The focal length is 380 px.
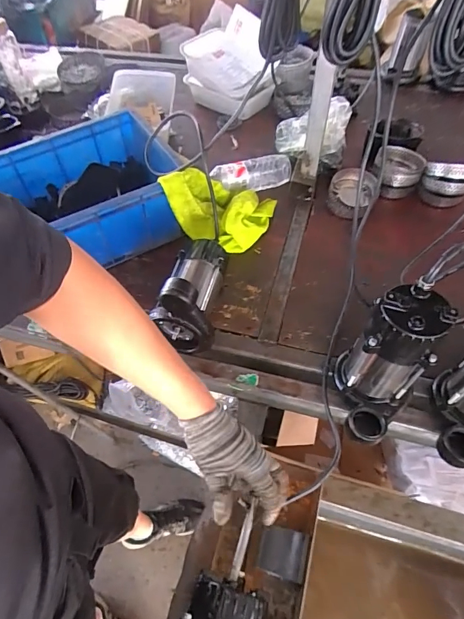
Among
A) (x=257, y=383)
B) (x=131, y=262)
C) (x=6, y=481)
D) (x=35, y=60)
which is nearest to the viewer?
(x=6, y=481)

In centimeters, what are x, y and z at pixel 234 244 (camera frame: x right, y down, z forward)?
(0.1, -13.0, 81.7)

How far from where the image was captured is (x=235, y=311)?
73.4 centimetres

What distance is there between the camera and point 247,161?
0.912 m

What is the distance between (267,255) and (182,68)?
826 millimetres

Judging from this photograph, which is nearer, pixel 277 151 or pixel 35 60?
pixel 277 151

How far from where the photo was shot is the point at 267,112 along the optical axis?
3.776 ft

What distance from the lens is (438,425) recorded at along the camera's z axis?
600 mm

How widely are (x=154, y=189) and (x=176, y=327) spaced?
27.6 centimetres

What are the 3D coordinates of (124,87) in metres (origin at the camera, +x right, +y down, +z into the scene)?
(-0.294, -0.585, 1.077)

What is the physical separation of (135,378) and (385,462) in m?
1.105

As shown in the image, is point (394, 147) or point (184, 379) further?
point (394, 147)

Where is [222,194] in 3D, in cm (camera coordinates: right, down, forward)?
(-2.5, -24.2, 85.8)

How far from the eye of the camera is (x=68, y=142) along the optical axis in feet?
2.771

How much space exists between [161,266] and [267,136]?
564mm

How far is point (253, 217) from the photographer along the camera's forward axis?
0.850 meters

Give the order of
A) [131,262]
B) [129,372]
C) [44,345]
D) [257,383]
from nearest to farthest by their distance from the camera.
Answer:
1. [129,372]
2. [257,383]
3. [44,345]
4. [131,262]

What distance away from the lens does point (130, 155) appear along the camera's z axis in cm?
93.7

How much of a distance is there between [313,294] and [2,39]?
116.7cm

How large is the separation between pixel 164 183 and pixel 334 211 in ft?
1.240

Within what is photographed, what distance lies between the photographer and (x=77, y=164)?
87.7 centimetres

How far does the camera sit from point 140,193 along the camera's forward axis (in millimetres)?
723

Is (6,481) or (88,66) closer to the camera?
(6,481)
